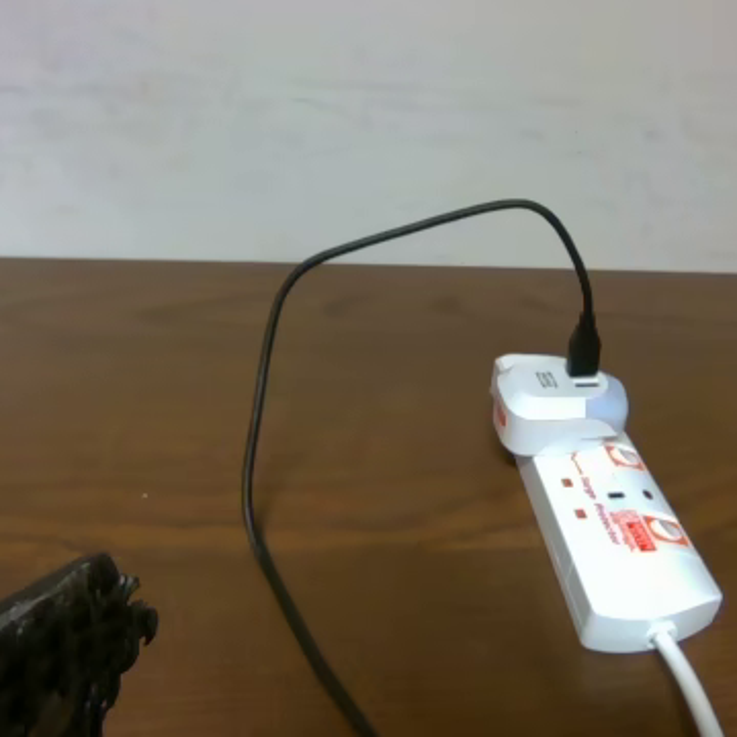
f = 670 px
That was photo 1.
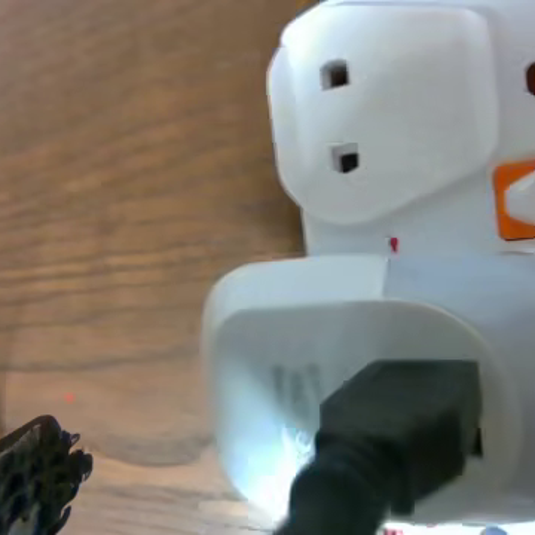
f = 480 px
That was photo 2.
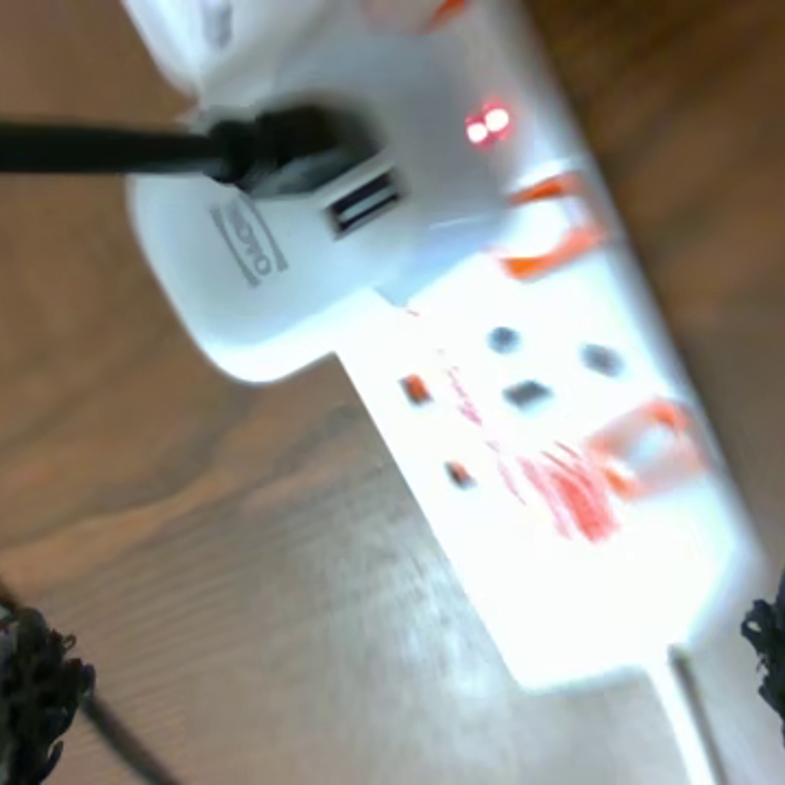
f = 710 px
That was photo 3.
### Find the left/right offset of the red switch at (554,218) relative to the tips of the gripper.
right by 3.4 cm

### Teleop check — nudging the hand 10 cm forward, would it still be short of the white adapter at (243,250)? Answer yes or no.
no

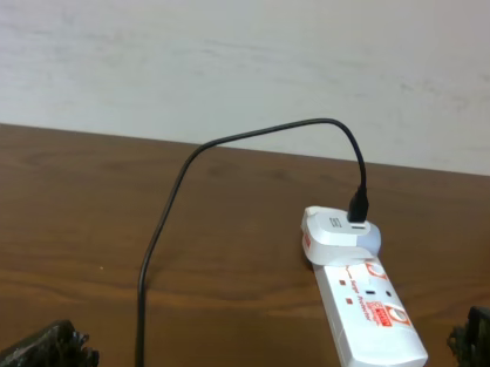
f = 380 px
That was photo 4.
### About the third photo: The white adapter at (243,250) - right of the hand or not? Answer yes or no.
no

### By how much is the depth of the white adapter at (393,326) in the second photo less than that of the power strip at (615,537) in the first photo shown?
22.2 cm

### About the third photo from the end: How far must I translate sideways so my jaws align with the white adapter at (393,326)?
right by 1.6 cm

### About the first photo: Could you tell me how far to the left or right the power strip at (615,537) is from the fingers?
right by 7.5 cm

